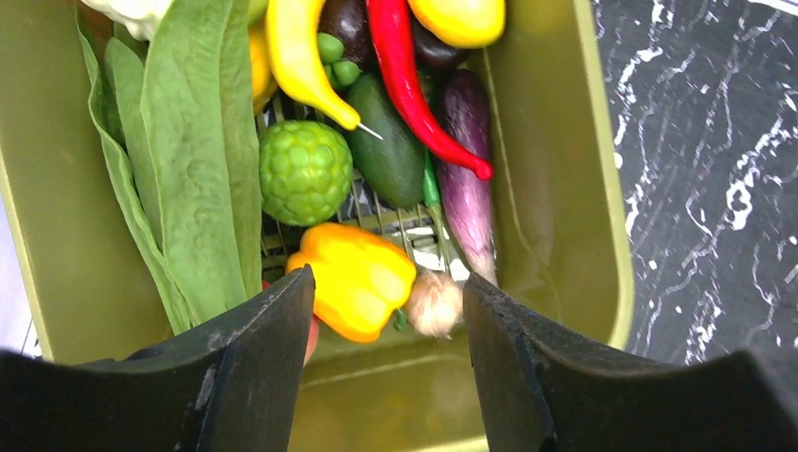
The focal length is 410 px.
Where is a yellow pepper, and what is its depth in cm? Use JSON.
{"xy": [364, 268], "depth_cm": 26.3}
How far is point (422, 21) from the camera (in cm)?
24.6
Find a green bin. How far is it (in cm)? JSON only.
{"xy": [386, 400], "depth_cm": 24.5}
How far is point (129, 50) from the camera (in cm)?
22.1
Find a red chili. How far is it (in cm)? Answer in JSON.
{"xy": [455, 155], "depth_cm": 25.6}
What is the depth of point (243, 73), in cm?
22.6
